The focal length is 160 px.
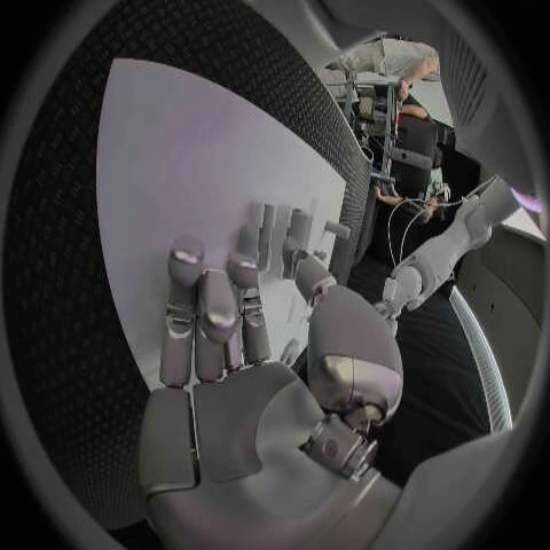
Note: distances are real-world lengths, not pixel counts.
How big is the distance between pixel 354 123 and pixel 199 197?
4.607ft

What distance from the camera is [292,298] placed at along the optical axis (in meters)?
0.25

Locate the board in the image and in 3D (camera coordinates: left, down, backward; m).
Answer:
[173,160], at (0.059, -0.054, -0.072)

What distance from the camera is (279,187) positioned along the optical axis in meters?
0.15

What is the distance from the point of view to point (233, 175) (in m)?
0.11

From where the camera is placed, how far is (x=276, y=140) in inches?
4.99

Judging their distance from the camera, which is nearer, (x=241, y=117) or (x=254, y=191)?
(x=241, y=117)

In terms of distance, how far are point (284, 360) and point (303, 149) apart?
0.947 ft

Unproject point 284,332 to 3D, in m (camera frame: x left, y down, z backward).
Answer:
(-0.025, 0.087, -0.272)

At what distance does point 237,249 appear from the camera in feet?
0.44

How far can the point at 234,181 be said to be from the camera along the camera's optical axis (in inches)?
4.30

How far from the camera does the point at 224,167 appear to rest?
0.325 ft

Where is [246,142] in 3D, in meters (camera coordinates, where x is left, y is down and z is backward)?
(0.019, -0.084, -0.105)

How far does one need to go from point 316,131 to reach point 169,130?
186 millimetres

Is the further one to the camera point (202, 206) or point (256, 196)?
point (256, 196)

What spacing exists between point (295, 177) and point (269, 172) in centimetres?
4.3

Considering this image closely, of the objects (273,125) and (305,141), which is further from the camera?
(305,141)

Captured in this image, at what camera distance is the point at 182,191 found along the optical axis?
0.08 metres
